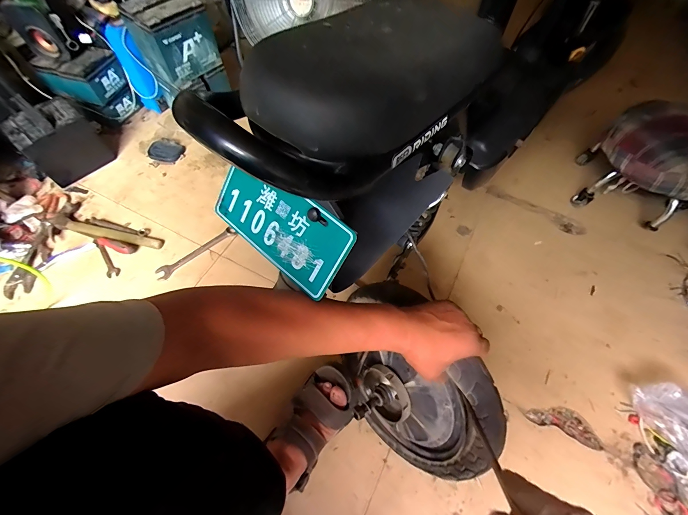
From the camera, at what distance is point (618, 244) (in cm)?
94.3

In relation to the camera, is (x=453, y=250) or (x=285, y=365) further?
(x=453, y=250)

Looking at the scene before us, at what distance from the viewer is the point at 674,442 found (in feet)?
2.217

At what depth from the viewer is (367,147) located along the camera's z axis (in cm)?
27.1

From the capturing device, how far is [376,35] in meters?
0.303

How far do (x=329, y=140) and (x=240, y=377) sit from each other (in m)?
0.612

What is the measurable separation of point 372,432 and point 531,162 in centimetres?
99.3

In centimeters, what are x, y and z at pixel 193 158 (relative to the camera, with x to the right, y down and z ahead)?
(-50.3, -33.1, 107.0)

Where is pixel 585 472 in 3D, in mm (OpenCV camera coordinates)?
(498, 444, 661)

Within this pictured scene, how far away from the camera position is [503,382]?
2.432 feet

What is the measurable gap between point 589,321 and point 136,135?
150.1 cm

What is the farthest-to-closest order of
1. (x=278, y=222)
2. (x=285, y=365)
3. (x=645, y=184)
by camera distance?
1. (x=645, y=184)
2. (x=285, y=365)
3. (x=278, y=222)

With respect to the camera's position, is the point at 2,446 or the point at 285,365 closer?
the point at 2,446

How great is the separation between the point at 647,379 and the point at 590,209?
1.657ft

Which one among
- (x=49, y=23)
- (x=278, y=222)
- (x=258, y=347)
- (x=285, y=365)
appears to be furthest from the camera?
(x=49, y=23)

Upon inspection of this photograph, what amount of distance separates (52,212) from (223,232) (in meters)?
0.505

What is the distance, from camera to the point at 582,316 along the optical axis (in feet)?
2.727

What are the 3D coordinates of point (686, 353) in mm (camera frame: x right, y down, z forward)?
(836, 235, 783)

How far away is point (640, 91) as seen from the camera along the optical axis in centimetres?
131.4

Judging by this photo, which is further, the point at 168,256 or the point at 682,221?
the point at 682,221

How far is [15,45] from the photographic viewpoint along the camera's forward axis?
959 mm

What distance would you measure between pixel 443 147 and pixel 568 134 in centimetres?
109.0

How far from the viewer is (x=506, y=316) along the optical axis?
0.827m
